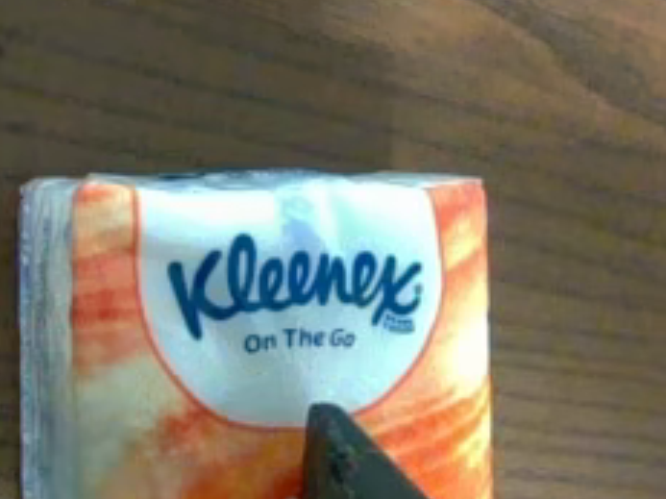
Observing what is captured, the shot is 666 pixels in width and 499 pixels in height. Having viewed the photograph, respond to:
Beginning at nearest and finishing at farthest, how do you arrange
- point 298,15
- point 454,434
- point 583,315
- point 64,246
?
point 64,246
point 454,434
point 298,15
point 583,315

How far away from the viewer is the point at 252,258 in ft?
0.305

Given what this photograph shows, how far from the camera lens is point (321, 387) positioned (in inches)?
3.84

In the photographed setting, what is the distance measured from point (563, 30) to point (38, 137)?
0.086 m

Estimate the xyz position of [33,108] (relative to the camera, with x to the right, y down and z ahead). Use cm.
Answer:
(-3.7, -1.7, 10.9)

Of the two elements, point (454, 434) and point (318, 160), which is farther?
point (318, 160)

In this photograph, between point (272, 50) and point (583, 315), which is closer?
point (272, 50)

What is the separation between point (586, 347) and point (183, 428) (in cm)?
8.6

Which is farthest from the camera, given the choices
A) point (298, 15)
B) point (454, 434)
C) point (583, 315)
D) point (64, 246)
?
point (583, 315)

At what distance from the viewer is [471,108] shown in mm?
145

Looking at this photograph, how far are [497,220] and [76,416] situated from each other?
80 millimetres

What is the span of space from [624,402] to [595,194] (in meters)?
0.033

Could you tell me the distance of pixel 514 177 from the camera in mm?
149

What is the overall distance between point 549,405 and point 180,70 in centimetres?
7.7

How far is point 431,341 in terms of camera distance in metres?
0.105

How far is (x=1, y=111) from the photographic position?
10.7 centimetres

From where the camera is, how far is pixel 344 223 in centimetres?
9.9

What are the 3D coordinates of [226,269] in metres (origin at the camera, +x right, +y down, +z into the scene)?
(-0.011, 0.002, 0.091)

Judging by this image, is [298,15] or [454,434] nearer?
[454,434]

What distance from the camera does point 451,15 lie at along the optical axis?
14.2 centimetres

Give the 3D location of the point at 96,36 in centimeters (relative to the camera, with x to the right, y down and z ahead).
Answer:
(-3.0, -2.7, 11.3)

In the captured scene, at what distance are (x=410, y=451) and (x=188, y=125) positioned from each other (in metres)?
0.048

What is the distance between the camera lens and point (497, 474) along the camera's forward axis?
0.150 m
